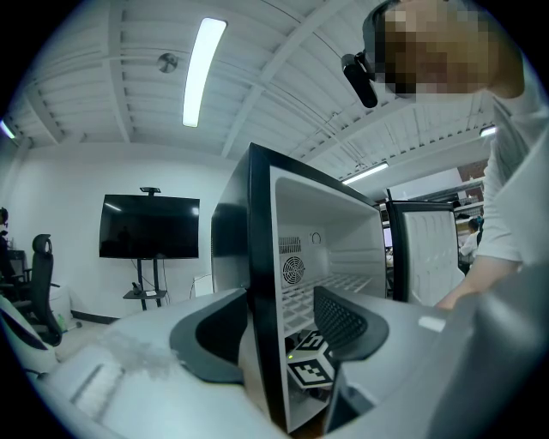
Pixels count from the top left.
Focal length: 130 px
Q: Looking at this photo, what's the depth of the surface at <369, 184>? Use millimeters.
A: about 3229mm
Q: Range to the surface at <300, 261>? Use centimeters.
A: about 39.0cm
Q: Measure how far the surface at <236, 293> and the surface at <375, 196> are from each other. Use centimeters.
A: about 475.9cm
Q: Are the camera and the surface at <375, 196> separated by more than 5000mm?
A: no
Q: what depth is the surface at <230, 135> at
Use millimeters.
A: about 1678mm
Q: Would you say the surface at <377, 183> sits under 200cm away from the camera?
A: no
